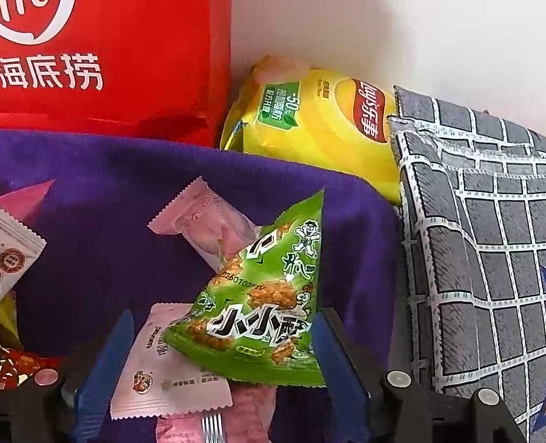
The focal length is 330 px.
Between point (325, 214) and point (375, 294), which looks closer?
point (375, 294)

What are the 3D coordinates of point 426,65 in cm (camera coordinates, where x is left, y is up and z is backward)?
(-14.5, 14.1, -25.6)

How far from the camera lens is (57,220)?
0.630ft

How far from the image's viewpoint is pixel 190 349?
12.0 cm

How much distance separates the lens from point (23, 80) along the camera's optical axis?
159 millimetres

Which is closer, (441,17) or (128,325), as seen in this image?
(128,325)

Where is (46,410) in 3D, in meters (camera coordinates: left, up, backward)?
(0.049, -0.043, -0.053)

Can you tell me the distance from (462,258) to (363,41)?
0.630 feet

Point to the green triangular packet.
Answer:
(259, 319)

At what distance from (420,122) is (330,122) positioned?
7.3 cm

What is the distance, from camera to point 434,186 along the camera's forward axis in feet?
0.597

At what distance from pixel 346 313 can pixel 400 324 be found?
0.049m

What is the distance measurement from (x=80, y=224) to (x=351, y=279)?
0.575 ft

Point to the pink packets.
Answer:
(172, 378)

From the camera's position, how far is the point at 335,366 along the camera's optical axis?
0.295 ft

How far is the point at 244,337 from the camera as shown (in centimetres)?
12.2

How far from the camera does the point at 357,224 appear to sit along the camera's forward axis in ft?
0.655

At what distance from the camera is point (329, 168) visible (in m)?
0.219

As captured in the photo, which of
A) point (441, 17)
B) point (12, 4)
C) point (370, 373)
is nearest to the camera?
point (370, 373)
